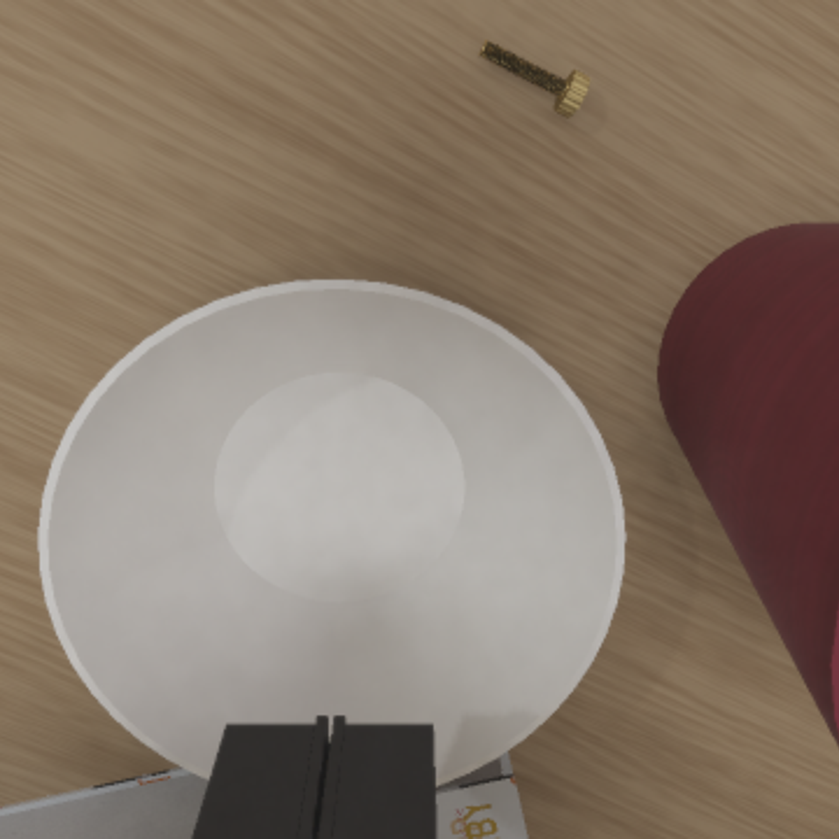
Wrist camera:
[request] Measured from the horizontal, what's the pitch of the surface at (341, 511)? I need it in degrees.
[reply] 0 deg
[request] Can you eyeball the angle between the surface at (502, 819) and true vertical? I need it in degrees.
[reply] 90 deg
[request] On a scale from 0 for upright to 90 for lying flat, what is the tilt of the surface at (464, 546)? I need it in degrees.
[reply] 39 deg
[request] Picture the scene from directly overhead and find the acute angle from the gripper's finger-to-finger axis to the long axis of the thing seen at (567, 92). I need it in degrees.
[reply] 25 deg
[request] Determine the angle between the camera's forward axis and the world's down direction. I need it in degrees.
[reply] 20 deg
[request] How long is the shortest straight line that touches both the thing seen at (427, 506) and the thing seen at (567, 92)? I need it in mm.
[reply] 41mm
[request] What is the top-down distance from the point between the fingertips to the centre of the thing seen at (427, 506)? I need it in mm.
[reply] 8mm
